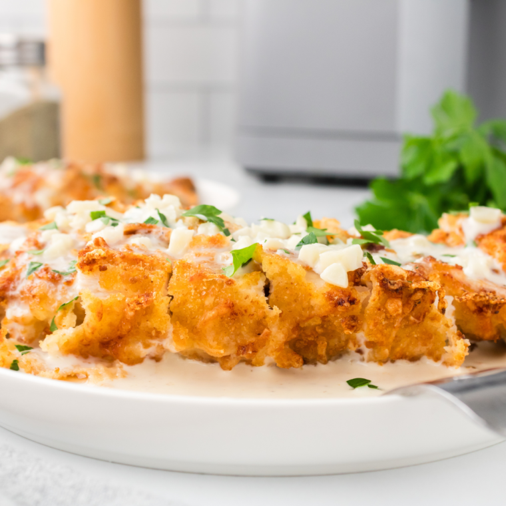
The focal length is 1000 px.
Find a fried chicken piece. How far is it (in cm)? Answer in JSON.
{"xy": [117, 307], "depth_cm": 31.2}
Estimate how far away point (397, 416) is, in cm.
26.6
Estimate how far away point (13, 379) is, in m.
0.272
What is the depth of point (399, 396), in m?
0.265
